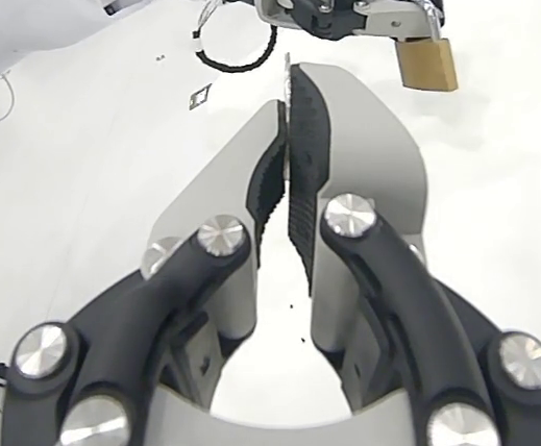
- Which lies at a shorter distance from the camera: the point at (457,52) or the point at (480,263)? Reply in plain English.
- Of the point at (457,52) and the point at (480,263), the camera is closer to the point at (480,263).
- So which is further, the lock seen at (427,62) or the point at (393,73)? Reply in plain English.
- Of the pair the lock seen at (427,62) and the point at (393,73), the one farther out is the point at (393,73).
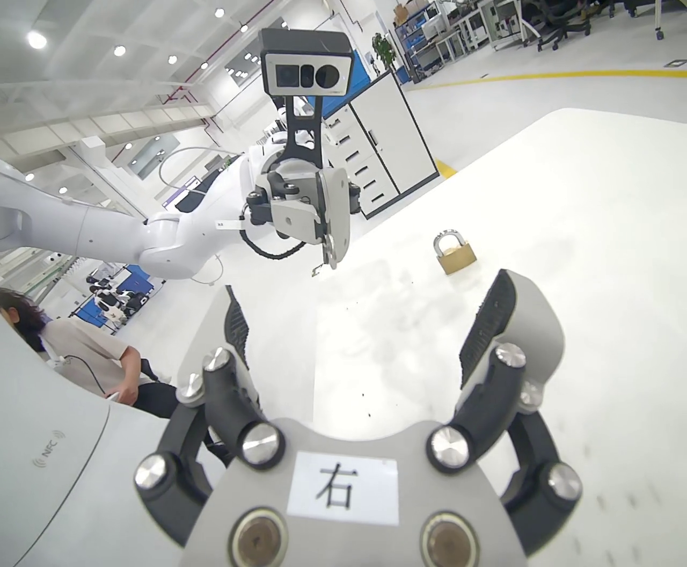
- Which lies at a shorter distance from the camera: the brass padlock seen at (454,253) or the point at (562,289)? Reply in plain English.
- Of the brass padlock seen at (454,253) and the point at (562,289), the camera is closer to the point at (562,289).
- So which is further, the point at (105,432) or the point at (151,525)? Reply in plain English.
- Of the pair the point at (105,432) and the point at (151,525), the one farther out is the point at (105,432).
